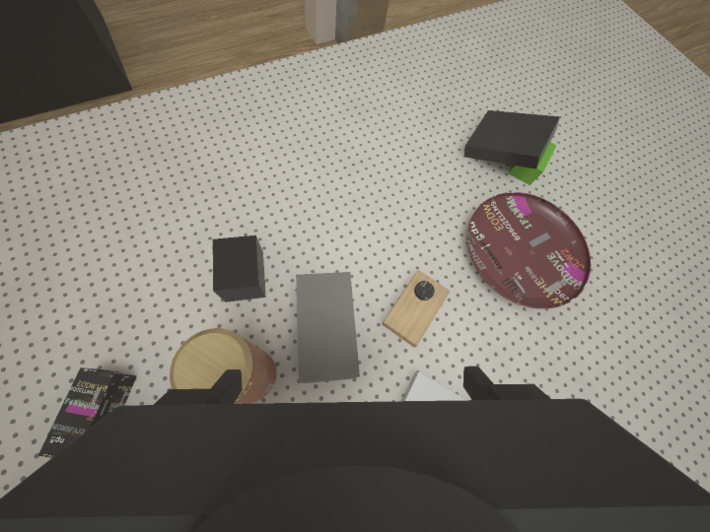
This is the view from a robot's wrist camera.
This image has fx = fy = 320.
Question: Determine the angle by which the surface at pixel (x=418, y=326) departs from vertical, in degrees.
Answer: 90°

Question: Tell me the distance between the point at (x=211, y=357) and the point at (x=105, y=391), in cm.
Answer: 15cm

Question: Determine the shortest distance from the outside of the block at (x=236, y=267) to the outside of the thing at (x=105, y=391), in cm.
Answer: 11cm

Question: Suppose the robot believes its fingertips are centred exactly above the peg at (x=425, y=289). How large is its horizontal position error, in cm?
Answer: 14cm

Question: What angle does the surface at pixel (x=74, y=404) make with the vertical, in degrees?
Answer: 90°

